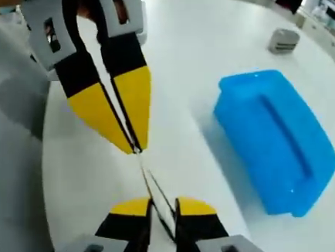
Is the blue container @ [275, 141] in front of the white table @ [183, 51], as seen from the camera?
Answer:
yes
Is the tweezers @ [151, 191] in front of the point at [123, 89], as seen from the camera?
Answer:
no
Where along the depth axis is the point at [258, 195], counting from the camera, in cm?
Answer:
15.6
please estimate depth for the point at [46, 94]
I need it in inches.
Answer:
8.6
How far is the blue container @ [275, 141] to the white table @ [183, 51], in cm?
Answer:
22.4
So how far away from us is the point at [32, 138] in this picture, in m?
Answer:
0.177
